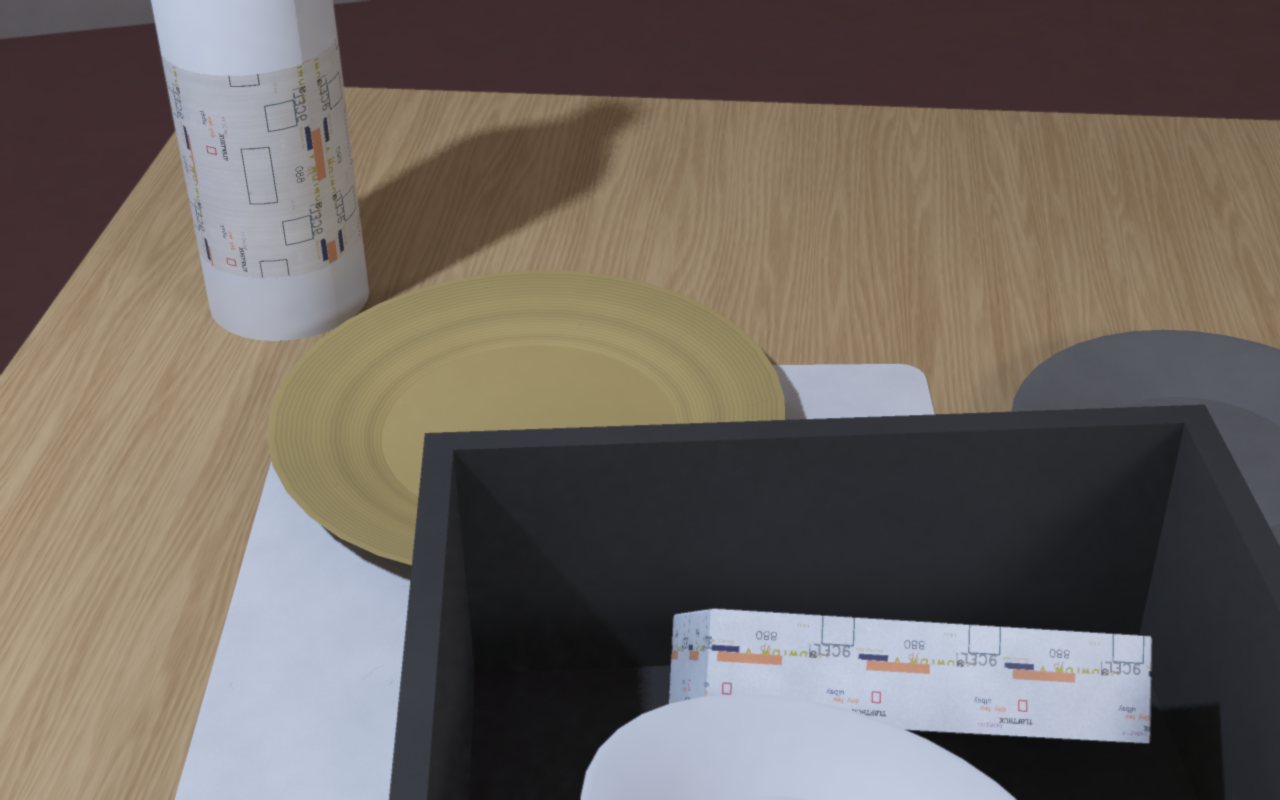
Which has the lower depth value, the spot at <389, 744> or the box seen at <923, 672>?

Of the spot at <389, 744> and the box seen at <923, 672>, the shallower in depth is the box seen at <923, 672>.

Taking 100 cm as the threshold, is the spot at <965, 656> beyond it from the camera? Write 1 for yes and 0 for no.

0

Give the range difference of the spot at <472, 49> relative to the spot at <821, 608>.

The depth gap between the spot at <821, 608> and the farther spot at <472, 49> is 263.0 cm.

Please tell me the depth of the spot at <941, 467> as seen from the camera.

The camera is separated from the spot at <941, 467> by 65.9 cm.

